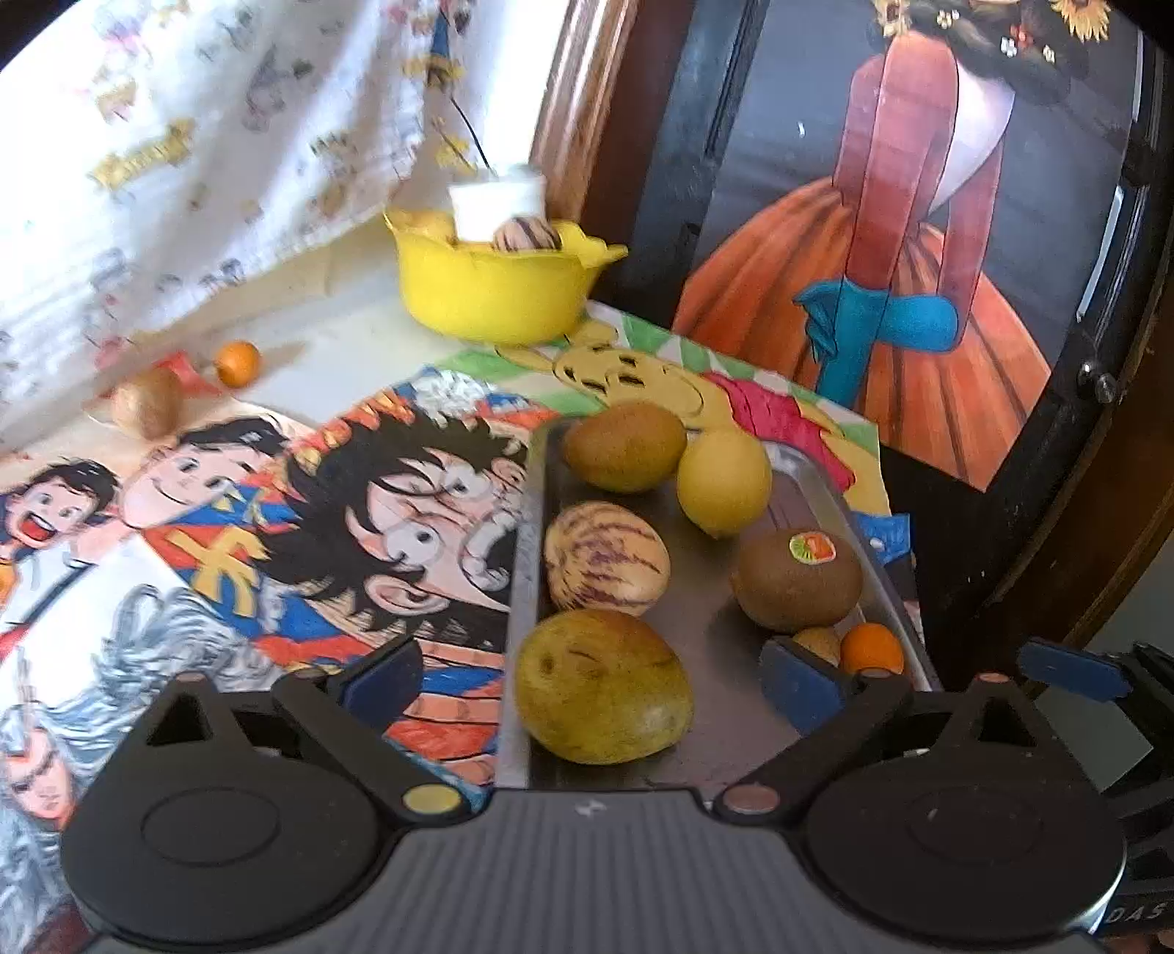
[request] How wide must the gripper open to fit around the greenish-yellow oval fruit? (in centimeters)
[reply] 5.6
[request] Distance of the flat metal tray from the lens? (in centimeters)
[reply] 25.0
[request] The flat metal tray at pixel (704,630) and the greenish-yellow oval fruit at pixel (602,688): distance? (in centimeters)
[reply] 11.0
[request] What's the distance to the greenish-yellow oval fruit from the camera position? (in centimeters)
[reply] 15.2
